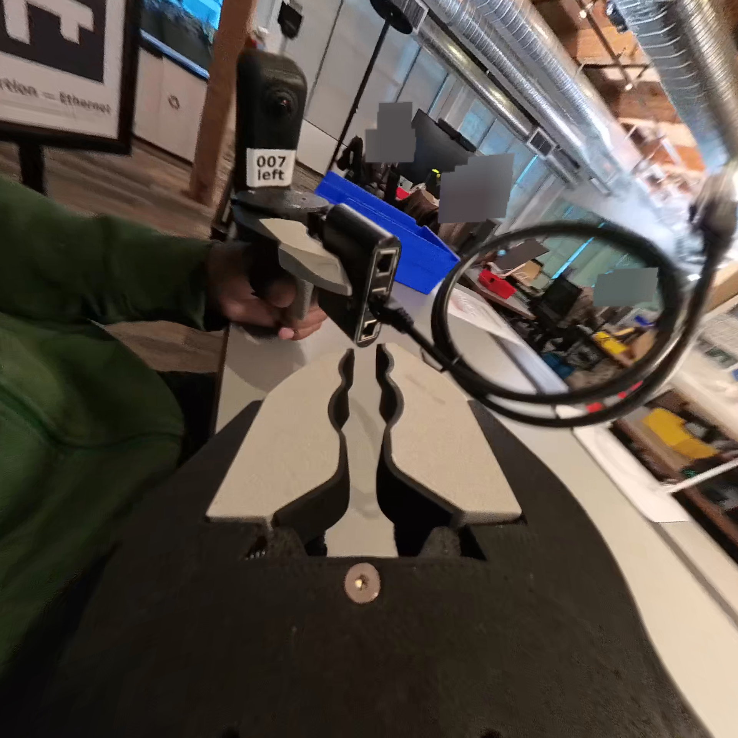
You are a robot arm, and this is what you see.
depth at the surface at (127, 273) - 27 cm
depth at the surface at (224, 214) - 52 cm
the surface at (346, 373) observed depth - 12 cm
